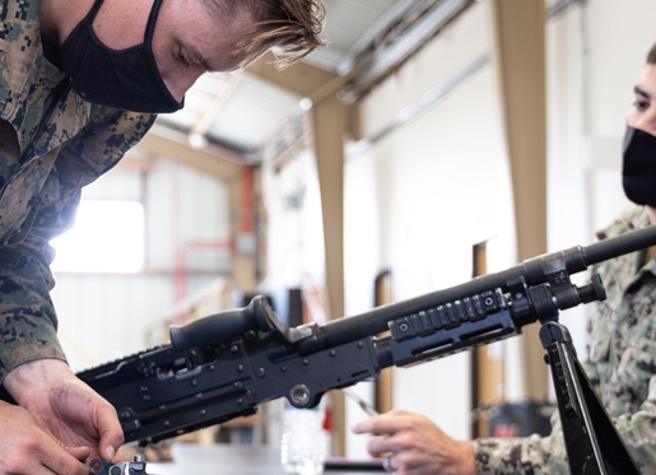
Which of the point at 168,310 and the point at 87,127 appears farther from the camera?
the point at 168,310

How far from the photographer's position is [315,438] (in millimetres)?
2155

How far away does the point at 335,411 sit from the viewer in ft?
29.8

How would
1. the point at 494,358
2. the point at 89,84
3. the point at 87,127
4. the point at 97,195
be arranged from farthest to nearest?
the point at 97,195
the point at 494,358
the point at 87,127
the point at 89,84

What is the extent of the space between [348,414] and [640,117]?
6.81 m

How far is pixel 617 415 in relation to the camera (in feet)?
6.50

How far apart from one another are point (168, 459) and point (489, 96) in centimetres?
416

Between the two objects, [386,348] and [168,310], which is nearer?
[386,348]

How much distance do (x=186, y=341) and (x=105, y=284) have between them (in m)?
12.1

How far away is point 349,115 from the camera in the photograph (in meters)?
9.36

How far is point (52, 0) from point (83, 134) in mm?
296

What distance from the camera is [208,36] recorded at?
1185mm

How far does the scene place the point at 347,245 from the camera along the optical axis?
371 inches

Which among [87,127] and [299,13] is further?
[87,127]

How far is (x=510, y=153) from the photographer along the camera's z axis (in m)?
4.96

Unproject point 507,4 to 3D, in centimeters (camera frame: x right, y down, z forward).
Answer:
(77, -100, 505)

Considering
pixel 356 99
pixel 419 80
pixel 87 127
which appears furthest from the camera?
pixel 356 99

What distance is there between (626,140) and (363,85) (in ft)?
22.5

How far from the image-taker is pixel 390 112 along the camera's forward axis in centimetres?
838

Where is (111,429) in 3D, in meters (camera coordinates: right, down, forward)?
(-0.23, 0.21, 1.22)

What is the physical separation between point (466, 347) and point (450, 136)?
556 cm

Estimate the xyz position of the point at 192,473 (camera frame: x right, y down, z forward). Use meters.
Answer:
(-0.20, 0.35, 1.69)

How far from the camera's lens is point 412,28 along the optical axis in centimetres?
728
